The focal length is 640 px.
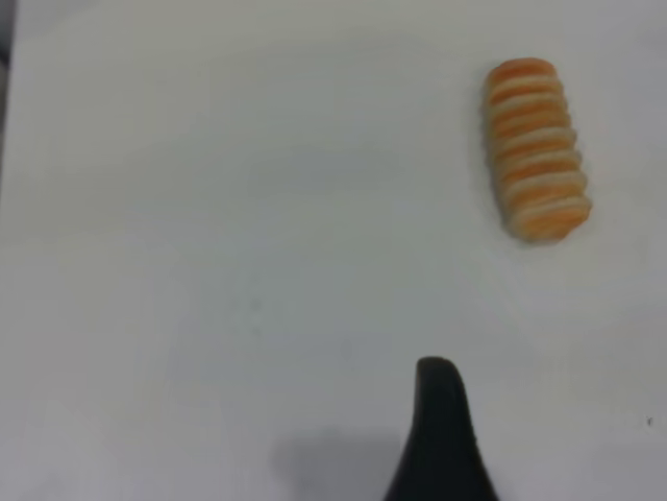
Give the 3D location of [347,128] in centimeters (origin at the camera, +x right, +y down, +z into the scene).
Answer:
(0.6, -10.8, 53.5)

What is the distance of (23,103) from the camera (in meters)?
0.57

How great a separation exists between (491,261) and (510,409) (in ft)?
0.37

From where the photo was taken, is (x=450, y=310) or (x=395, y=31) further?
(x=395, y=31)

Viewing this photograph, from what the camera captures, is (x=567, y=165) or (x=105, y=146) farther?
(x=105, y=146)

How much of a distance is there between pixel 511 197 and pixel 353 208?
0.402ft

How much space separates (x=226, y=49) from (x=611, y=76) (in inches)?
12.85

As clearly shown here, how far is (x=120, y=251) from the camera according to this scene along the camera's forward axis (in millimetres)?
519

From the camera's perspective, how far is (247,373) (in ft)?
1.59

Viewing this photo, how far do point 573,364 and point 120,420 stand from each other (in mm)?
337

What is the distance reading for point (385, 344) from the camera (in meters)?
0.48

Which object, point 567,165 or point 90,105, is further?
point 90,105

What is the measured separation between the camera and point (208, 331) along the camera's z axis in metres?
0.50

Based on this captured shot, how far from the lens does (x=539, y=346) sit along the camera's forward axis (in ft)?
1.55

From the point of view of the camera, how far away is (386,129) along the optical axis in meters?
0.53

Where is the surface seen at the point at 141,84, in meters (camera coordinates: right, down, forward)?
(-0.174, -0.152, 0.562)

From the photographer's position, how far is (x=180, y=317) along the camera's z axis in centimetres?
50.0

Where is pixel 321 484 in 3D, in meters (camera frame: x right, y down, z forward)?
(-0.014, 0.162, 0.458)

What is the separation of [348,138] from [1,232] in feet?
0.97

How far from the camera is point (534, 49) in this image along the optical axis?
543 mm

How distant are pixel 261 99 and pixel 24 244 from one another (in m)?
0.23
